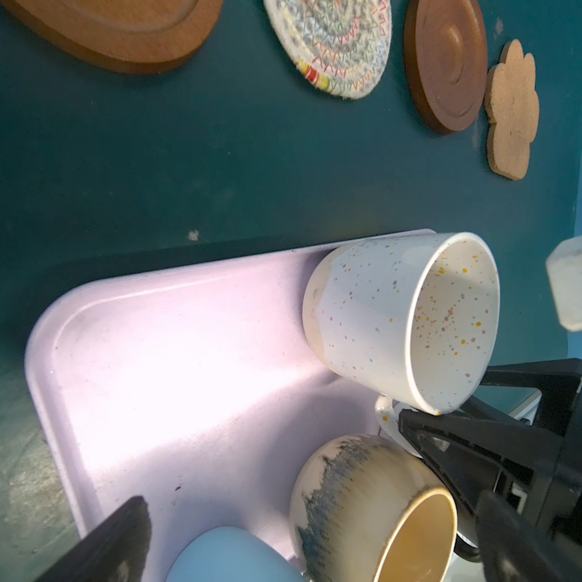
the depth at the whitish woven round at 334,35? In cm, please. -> 20.2
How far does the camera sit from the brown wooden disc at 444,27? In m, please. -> 0.261
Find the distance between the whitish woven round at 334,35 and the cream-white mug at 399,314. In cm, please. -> 17.3
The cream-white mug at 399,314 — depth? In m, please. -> 0.150
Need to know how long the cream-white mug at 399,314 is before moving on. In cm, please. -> 11.5
